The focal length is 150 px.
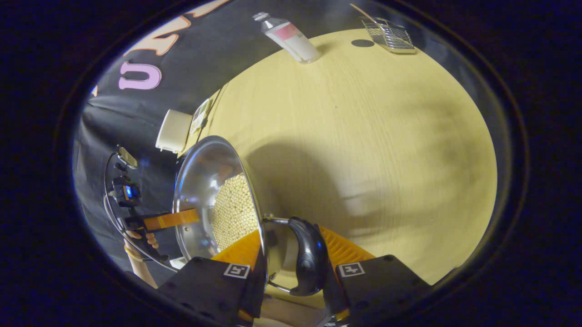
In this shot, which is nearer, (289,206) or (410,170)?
(410,170)

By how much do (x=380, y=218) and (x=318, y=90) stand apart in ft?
0.690

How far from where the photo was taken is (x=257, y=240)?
0.331 ft

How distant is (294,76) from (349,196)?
0.801 ft

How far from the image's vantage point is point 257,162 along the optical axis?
8.93 inches

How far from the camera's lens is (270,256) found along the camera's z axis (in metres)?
0.087

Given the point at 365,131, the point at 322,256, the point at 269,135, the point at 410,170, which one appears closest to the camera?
the point at 322,256

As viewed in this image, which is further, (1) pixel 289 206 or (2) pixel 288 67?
(2) pixel 288 67

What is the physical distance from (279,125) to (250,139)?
0.214 feet

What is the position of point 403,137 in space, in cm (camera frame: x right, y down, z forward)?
(12.0, -3.6, 12.1)

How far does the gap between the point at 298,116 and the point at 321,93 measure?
0.054 metres

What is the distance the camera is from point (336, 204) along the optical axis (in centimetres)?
15.1

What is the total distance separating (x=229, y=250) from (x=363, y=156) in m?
0.161

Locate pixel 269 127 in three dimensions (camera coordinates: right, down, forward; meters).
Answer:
(-0.036, -0.072, 0.227)

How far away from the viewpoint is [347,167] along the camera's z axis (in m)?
0.152

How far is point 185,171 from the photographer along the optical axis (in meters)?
0.224

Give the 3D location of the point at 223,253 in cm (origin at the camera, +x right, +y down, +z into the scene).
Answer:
(-4.9, 7.0, 7.8)

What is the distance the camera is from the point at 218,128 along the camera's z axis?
33.4 cm

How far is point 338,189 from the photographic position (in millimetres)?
153

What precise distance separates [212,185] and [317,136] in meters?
0.218

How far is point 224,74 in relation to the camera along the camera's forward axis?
0.374 metres

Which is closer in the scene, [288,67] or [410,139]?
[410,139]

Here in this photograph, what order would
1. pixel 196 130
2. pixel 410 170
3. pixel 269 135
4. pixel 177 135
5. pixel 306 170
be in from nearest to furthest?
pixel 410 170 < pixel 306 170 < pixel 269 135 < pixel 196 130 < pixel 177 135
